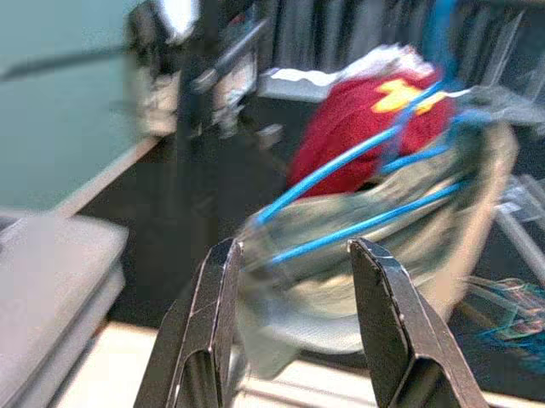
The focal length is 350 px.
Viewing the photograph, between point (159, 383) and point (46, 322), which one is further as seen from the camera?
point (46, 322)

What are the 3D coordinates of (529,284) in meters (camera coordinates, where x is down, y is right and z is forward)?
(0.284, 0.896, 1.216)

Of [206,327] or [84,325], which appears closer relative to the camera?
[206,327]

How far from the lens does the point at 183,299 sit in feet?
0.260

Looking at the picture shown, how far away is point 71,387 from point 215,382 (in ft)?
3.299

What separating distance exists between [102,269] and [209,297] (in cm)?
82.8

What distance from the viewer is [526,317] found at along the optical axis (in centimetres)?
109.0

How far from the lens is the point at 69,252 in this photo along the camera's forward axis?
80.7 centimetres

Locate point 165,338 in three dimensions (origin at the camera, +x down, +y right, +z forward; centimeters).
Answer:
(2.8, -2.2, 7.1)

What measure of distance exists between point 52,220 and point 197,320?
970mm

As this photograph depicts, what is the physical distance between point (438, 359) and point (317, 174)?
0.108 meters

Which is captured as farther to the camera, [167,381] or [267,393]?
[267,393]

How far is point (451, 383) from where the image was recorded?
0.204 ft

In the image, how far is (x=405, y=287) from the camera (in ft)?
0.266

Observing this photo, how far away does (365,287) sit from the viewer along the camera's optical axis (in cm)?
9.5

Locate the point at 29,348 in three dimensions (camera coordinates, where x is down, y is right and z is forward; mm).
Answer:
(261, -439, 621)

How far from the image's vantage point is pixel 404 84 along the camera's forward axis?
1.410 metres

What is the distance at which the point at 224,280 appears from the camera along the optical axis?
3.32 inches

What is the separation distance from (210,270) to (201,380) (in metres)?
0.026

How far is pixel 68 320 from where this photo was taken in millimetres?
699

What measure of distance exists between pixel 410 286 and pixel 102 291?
0.882m
